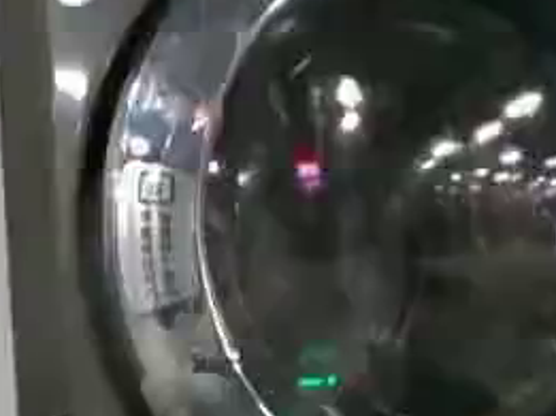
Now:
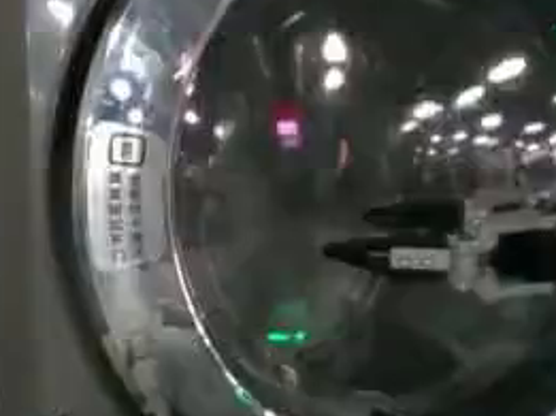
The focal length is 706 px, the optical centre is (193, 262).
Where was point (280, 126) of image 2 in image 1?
[300, 169]
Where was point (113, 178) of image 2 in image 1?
[144, 216]
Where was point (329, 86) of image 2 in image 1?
[346, 128]
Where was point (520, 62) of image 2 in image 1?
[536, 97]
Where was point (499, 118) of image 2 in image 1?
[519, 153]
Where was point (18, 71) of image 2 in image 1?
[44, 119]
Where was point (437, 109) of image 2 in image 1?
[456, 147]
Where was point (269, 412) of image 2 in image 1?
out of view
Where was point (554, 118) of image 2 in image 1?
out of view
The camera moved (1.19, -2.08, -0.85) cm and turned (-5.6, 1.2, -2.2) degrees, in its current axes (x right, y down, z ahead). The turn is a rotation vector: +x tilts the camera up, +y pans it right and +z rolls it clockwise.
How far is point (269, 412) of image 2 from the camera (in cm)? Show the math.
Match in image 1: out of view, so can't triangulate
Estimated depth ≈ 52.2 cm
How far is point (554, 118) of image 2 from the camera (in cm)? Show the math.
Match in image 1: out of view, so can't triangulate
Estimated depth ≈ 62.0 cm
